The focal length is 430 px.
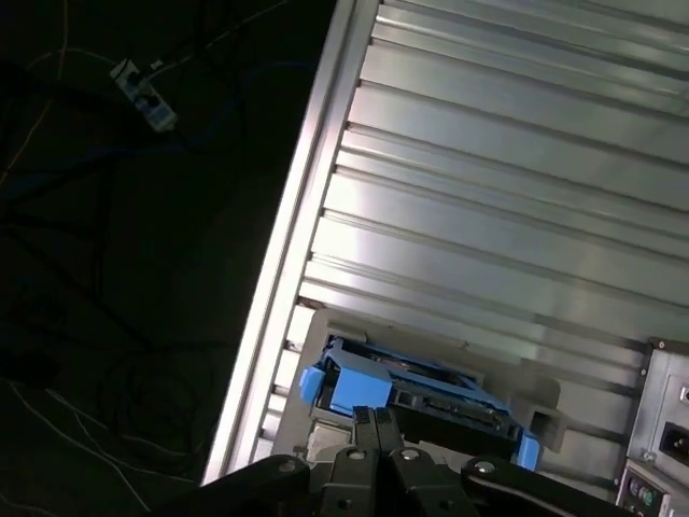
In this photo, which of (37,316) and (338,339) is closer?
(338,339)

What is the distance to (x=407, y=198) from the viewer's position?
1.221ft

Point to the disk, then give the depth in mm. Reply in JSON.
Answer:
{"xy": [415, 390], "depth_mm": 218}

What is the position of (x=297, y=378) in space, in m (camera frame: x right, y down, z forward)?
(-0.040, 0.097, 0.361)

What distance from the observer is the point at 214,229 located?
4.000ft

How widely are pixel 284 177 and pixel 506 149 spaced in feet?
3.020

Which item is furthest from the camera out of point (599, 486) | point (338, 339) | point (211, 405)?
point (211, 405)

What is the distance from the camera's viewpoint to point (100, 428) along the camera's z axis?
1216 mm

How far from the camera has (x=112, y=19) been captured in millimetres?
1240

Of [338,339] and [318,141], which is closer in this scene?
[338,339]

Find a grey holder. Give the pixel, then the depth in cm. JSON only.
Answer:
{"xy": [544, 415], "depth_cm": 33.4}

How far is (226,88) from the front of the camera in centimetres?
123.4

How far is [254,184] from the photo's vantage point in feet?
4.013

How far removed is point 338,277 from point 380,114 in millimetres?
148

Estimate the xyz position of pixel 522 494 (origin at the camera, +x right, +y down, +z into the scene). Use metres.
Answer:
(0.040, 0.052, 0.096)

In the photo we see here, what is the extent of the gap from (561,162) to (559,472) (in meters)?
0.267

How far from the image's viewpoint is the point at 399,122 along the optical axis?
375mm

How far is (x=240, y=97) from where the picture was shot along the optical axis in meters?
1.233

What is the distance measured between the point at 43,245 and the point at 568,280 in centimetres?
137.1
